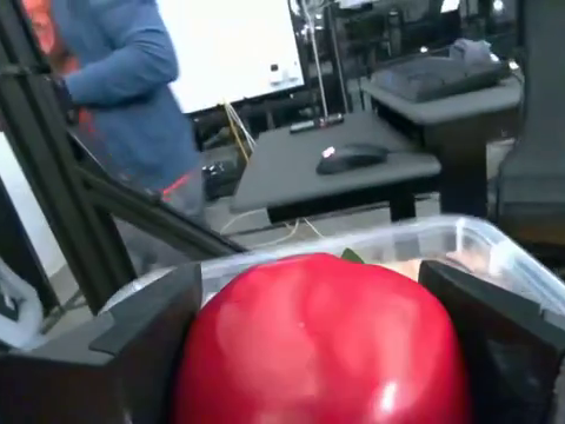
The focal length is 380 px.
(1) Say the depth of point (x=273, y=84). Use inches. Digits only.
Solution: 107.3
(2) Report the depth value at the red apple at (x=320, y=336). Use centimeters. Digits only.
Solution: 7.3
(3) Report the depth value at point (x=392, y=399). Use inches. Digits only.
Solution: 2.7
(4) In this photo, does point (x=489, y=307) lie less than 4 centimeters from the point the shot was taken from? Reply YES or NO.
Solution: NO.
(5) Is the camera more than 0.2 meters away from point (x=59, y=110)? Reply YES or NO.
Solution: YES.
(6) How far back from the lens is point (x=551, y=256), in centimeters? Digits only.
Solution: 29.2
